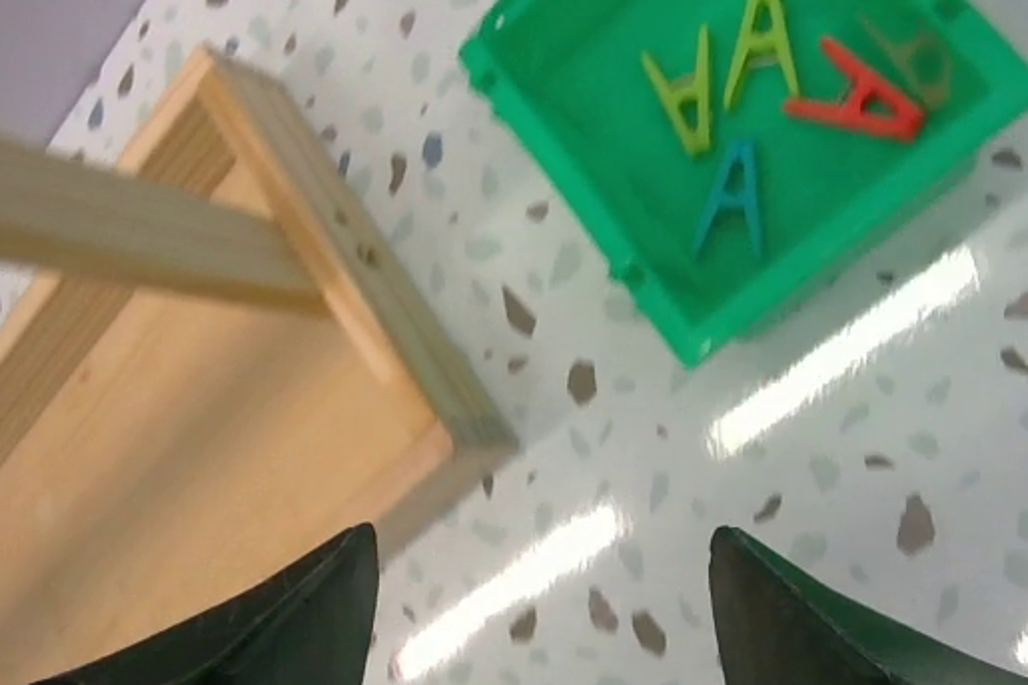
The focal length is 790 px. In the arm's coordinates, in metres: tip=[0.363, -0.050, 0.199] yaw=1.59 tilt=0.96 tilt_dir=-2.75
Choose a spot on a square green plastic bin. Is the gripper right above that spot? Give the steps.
Square green plastic bin: at (553, 54)
Spot straight below the gripper: (758, 492)
Error right in the image ≈ -0.080 m
Error up in the image ≈ 0.183 m
Image right, in the arm's axes = (cos(yaw), sin(yaw)) = (cos(1.59), sin(1.59)) = (-0.019, 1.000)
Image up, in the arm's axes = (-sin(yaw), cos(yaw)) = (-1.000, -0.019)
Move = error right × image right + error up × image up = -0.080 × (-0.019, 1.000) + 0.183 × (-1.000, -0.019) = (-0.181, -0.083) m
Target = tip + move = (0.363, -0.050) + (-0.181, -0.083) = (0.182, -0.133) m
Distance to move = √((-0.181)² + (-0.083)²) = 0.199 m
Lined up (within 0.02 m)? 0.199 ≥ 0.02, so no
